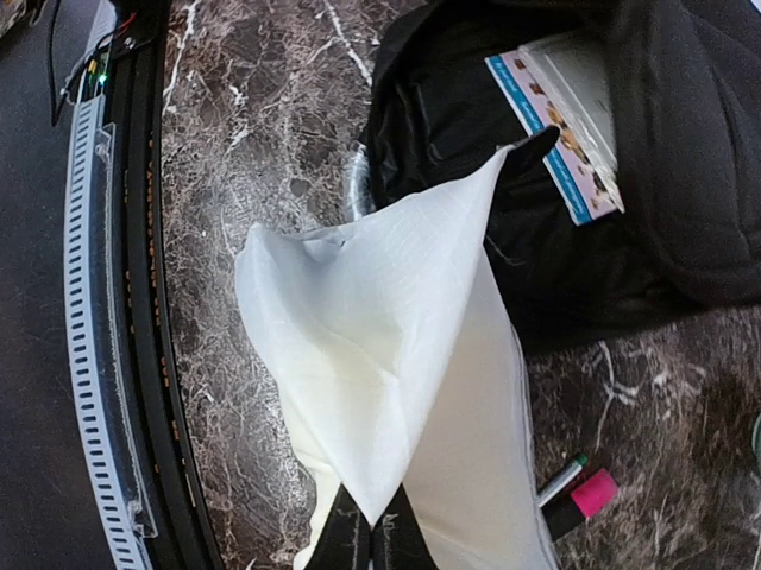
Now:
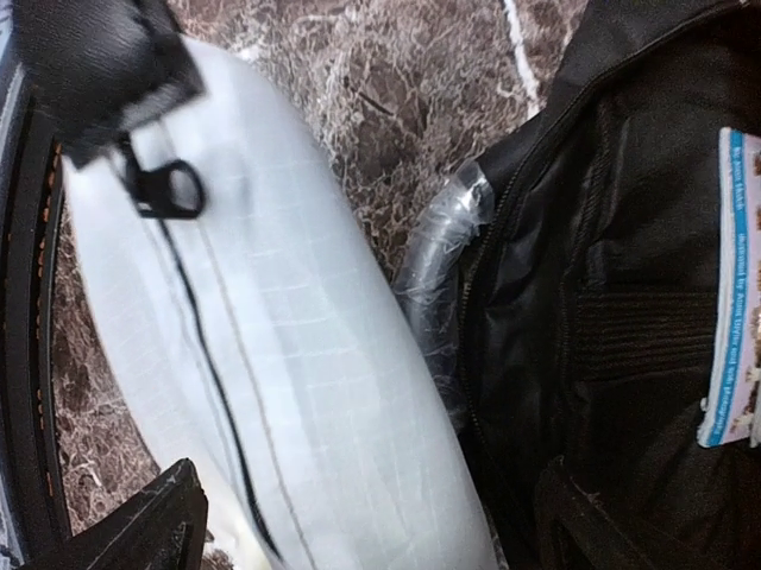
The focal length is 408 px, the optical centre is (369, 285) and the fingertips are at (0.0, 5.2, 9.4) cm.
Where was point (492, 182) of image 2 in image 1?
[365, 143]
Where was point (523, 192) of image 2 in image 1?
[373, 136]
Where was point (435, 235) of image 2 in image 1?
[351, 176]
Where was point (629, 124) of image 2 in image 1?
[420, 87]
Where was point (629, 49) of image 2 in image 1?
[393, 56]
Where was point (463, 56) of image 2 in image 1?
[342, 95]
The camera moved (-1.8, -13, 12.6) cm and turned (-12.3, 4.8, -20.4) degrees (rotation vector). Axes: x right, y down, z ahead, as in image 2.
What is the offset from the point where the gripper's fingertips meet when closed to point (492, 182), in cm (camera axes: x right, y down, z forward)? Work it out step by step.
In image 1: (365, 143)
Lens distortion: too large to triangulate
Depth by eye: about 13.4 cm
Right of the camera: about 4.3 cm
Down from the camera: about -3.6 cm
From the fingertips = (right, down, depth) - fingertips = (4.3, -3.6, 13.4) - (0.0, 5.2, 9.4) = (4.3, -8.8, 4.0) cm
Is that point where the fingertips would close? no
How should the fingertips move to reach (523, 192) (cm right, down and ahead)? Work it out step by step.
In image 1: (373, 136)
Lens distortion: too large to triangulate
Depth by eye: about 12.2 cm
Right of the camera: about 4.9 cm
Down from the camera: about -3.0 cm
From the fingertips = (right, down, depth) - fingertips = (4.9, -3.0, 12.2) - (0.0, 5.2, 9.4) = (4.9, -8.2, 2.8) cm
Is that point where the fingertips would close? no
